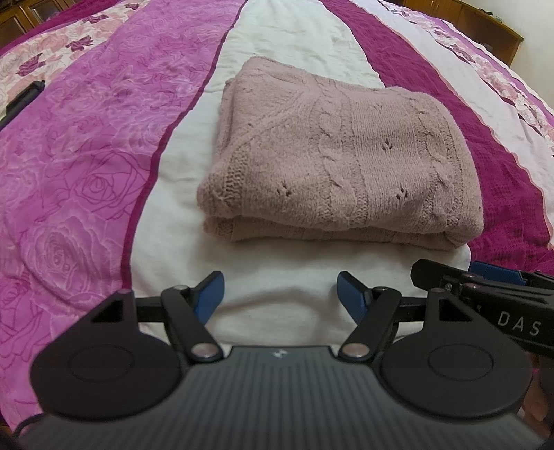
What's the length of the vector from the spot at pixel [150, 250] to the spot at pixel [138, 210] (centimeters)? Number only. 3.6
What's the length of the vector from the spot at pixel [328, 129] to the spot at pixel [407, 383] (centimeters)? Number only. 16.6
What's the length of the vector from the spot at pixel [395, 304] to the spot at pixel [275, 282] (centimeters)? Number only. 9.4
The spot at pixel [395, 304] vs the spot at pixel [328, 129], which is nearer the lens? spot at pixel [395, 304]
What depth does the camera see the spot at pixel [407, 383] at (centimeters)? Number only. 4.4
